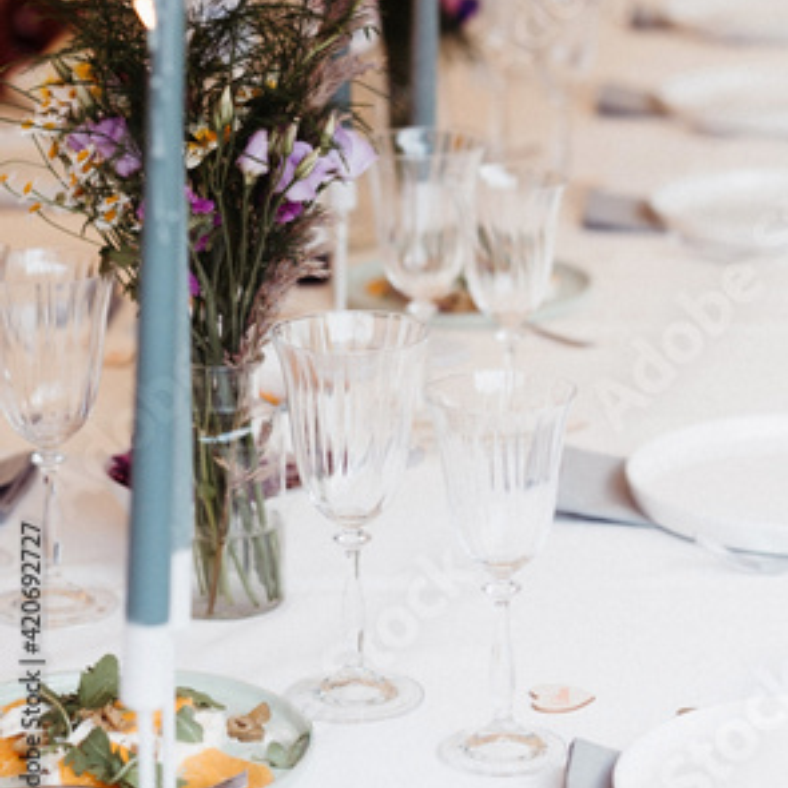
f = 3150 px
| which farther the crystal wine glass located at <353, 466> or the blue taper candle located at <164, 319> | The crystal wine glass |
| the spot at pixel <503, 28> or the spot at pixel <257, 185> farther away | The spot at pixel <503, 28> |
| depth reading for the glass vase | 1.72 meters |
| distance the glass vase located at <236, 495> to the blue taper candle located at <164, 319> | 0.40 meters |
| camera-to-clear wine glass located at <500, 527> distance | 1.55 meters |
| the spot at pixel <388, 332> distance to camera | 1.67 meters |
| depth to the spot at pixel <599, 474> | 1.92 meters |
